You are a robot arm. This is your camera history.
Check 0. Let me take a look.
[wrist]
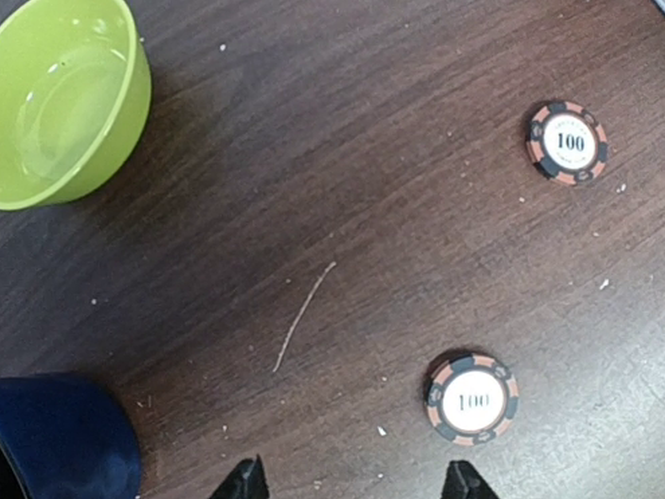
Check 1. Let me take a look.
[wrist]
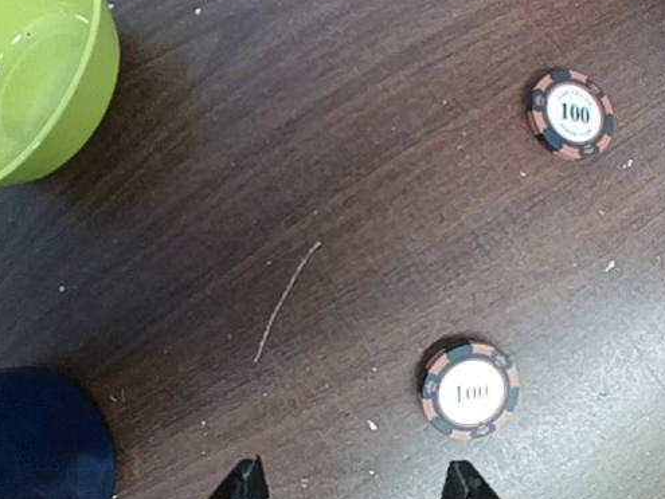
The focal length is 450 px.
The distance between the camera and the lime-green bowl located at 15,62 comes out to 179 mm.
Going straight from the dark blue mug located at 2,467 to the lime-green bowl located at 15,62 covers 188 mm.
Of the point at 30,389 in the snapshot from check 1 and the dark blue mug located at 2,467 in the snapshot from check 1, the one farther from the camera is the point at 30,389 in the snapshot from check 1.
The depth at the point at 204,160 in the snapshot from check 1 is 184 mm.
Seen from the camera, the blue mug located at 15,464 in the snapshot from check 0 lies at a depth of 114 mm.
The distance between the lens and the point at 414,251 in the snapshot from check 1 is 176 mm.
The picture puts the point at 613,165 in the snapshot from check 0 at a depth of 186 mm.
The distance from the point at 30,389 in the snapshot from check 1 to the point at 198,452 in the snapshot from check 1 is 77 mm.
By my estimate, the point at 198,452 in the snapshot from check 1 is 178 mm from the camera.
